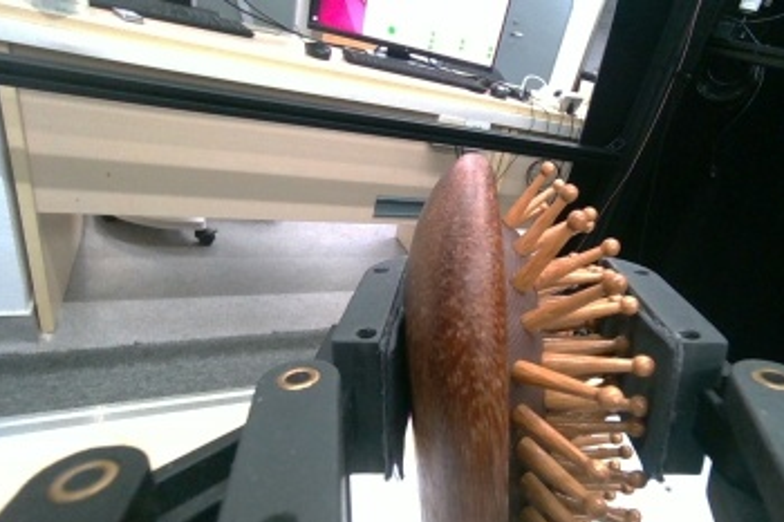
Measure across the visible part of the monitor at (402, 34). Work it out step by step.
Actual span ≈ 53.2 cm
Edge pixels: (339, 34), (500, 34)
Span in pixels = 500 - 339 = 161 px
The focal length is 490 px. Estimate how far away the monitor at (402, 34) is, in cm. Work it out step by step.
Depth = focal length · actual span / span in pixels = 490 · 53.2 / 161 = 161.9 cm
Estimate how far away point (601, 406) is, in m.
0.081
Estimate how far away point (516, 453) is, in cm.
8.4
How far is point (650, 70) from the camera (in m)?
1.215
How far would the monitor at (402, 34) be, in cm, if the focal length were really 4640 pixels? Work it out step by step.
Depth = focal length · actual span / span in pixels = 4640 · 53.2 / 161 = 1533.2 cm
